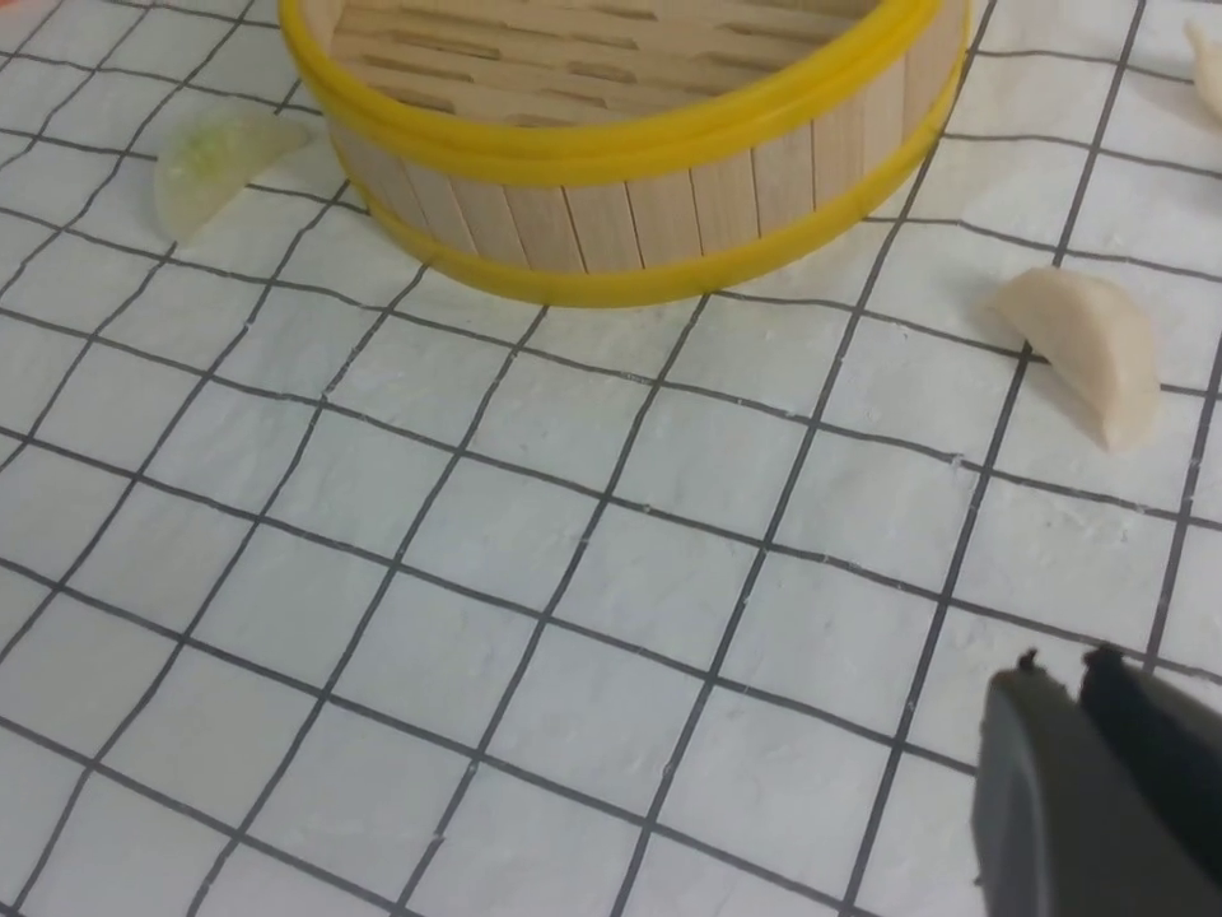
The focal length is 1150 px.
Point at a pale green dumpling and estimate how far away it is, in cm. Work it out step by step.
Location: (237, 142)
Opposite edges: (156, 208), (271, 114)
Size in pixels = √((271 − 156)² + (208 − 114)²) = 149 px
Physical size ≈ 5.7 cm
Distance from the camera = focal length × physical size / size in pixels = 1150 × 5.7 / 149 = 44.0 cm
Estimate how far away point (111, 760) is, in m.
0.313
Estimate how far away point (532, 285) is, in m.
0.366
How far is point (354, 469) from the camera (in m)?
0.351
